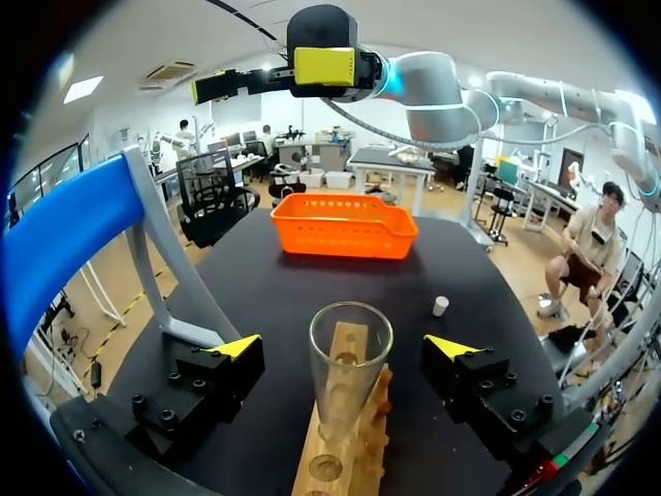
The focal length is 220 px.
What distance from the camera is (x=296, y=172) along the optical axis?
2.374 meters

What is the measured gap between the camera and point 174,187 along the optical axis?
11.813 feet

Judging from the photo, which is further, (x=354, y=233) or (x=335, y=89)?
(x=354, y=233)

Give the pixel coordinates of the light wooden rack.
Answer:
(309,469)

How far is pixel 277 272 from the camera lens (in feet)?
1.325

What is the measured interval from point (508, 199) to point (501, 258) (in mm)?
808

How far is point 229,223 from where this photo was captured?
1.302 m

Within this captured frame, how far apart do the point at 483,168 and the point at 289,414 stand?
4222 millimetres

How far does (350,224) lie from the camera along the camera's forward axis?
0.397 m

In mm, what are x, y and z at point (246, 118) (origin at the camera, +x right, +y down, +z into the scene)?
(-2366, -3521, 4307)

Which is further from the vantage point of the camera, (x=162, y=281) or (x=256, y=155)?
(x=256, y=155)

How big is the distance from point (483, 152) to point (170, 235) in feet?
20.109

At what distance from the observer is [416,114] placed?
0.271 meters

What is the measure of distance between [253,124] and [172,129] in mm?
2068

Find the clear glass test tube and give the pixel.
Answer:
(349, 362)

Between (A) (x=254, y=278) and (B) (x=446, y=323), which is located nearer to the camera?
(B) (x=446, y=323)

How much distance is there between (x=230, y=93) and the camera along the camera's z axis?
0.129 metres

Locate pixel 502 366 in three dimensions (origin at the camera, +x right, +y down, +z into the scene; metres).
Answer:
(0.069, 0.046, 0.066)

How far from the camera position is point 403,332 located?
0.967 feet
